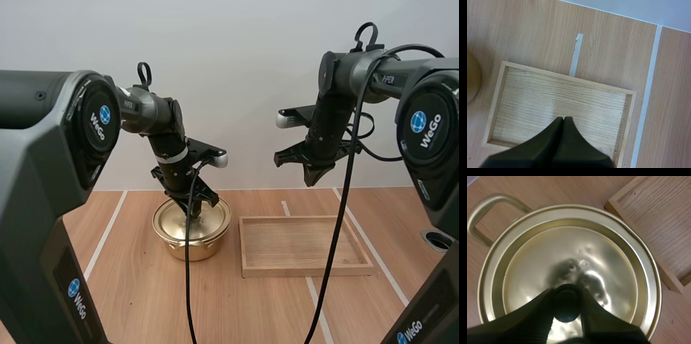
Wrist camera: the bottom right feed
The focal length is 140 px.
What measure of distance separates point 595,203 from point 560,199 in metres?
0.051

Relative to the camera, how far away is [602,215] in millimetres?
124

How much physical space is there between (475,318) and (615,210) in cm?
25.7

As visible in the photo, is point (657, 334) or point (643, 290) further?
point (657, 334)

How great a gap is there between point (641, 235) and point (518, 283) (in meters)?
0.168

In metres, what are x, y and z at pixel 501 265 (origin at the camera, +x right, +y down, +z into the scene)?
(-0.077, 0.006, 0.130)

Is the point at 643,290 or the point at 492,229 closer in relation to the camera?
the point at 643,290

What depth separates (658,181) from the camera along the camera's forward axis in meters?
0.189

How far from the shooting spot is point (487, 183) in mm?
196

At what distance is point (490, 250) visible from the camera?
0.407ft

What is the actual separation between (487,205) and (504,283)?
0.073 m

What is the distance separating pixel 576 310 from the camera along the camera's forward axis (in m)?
0.111

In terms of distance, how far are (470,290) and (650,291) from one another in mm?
244

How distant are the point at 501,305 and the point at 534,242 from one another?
0.071m

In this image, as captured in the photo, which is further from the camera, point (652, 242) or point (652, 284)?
point (652, 242)

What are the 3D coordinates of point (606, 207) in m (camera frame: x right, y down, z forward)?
(0.035, -0.074, 0.194)

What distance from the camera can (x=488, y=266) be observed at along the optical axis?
12.6 cm

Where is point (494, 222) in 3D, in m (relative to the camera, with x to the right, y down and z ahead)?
(-0.128, -0.055, 0.198)

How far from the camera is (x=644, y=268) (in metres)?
0.127

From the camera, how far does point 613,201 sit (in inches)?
6.88

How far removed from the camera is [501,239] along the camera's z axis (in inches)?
4.91
